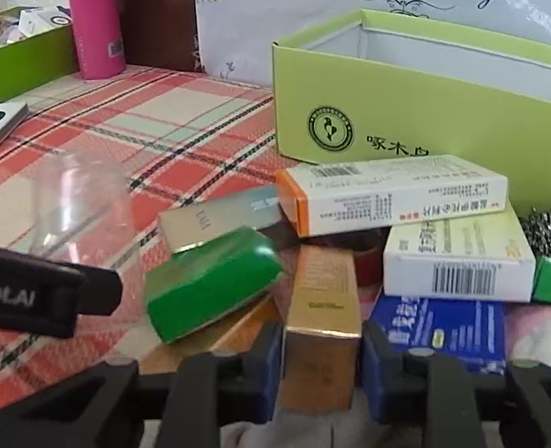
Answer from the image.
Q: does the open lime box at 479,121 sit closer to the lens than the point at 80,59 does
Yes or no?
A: yes
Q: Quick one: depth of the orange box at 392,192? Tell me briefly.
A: Roughly 231mm.
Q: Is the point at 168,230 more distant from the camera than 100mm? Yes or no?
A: yes
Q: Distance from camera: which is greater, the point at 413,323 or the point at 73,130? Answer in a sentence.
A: The point at 73,130 is the more distant one.
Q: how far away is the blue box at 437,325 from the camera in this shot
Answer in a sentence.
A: It's 181mm away.
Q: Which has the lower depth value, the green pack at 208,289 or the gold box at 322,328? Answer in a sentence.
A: I'd say the gold box.
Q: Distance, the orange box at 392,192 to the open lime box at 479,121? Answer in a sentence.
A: They're about 89mm apart.
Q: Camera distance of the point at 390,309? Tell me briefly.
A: Maybe 194mm.
